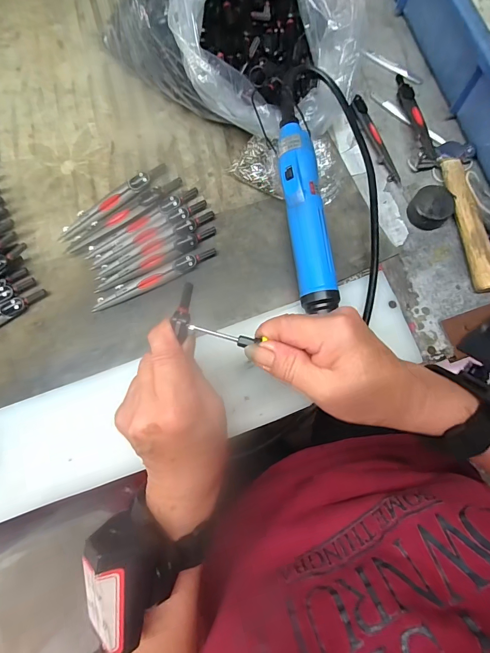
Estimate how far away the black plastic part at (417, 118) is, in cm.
37.2
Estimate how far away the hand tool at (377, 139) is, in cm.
37.6
